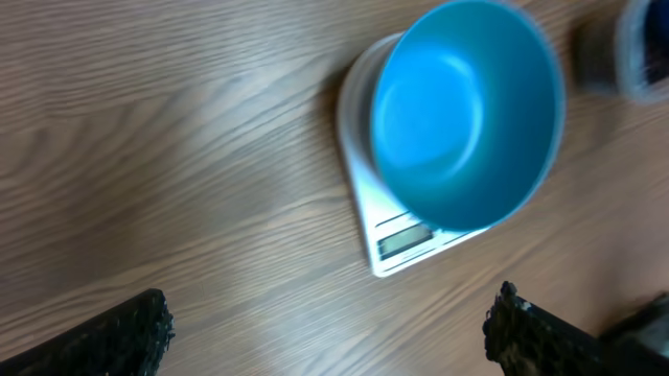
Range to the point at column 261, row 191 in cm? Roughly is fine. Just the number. 30
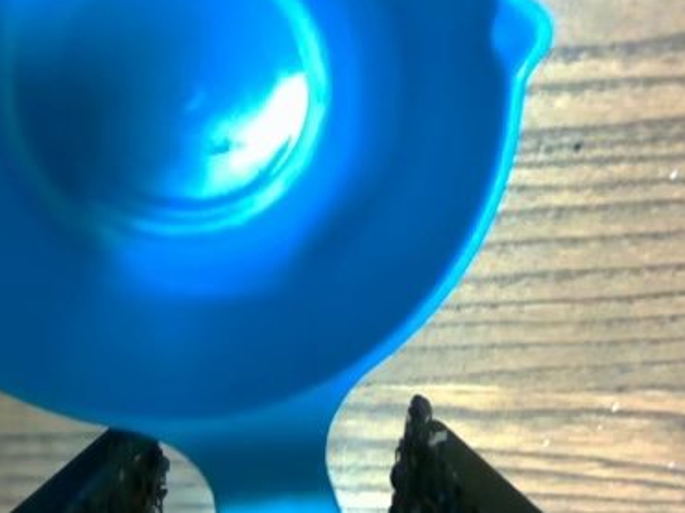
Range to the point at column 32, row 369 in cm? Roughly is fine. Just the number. 7
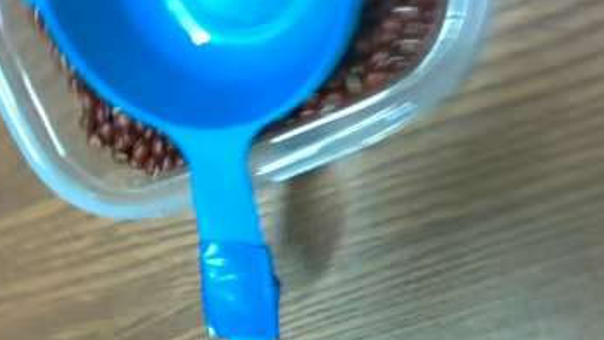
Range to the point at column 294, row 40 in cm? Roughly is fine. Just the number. 17
